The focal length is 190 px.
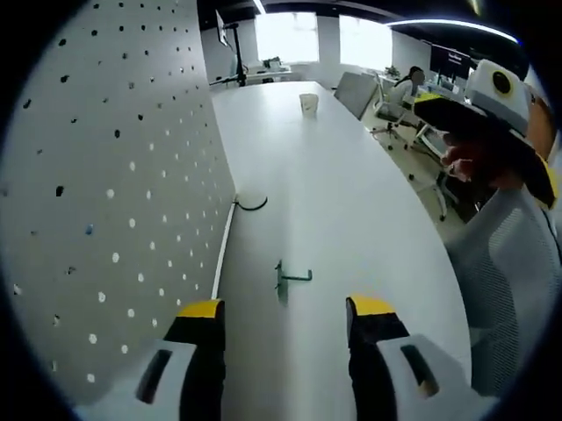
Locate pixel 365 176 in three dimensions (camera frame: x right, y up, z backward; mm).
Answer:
(167, 77, -349)

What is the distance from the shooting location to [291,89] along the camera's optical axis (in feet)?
3.49

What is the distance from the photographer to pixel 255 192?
1.091 feet

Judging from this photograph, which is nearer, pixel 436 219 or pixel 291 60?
pixel 436 219

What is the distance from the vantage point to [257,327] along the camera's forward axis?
0.592 ft

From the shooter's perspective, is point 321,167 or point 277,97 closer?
point 321,167

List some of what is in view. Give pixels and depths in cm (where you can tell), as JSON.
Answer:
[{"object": "small paper cup", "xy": [308, 103], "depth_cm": 56.6}, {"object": "white perforated pegboard panel", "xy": [105, 202]}, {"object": "small green wire hook assembly", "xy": [283, 276]}, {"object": "long white tabletop", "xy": [352, 202], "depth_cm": 30.3}]

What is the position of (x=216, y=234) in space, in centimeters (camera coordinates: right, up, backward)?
(-9.0, -2.7, -23.4)

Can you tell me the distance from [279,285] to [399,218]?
0.736 ft

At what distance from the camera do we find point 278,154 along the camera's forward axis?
1.388ft

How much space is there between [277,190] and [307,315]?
217 millimetres

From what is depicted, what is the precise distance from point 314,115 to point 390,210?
48.1 centimetres

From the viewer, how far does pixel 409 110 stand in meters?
1.45

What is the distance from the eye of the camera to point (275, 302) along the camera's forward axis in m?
0.20

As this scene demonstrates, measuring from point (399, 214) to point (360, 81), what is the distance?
2.389 feet

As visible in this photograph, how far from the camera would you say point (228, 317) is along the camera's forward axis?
7.41 inches

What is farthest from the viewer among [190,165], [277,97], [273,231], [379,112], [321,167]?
[379,112]

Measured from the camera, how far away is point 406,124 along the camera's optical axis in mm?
1672
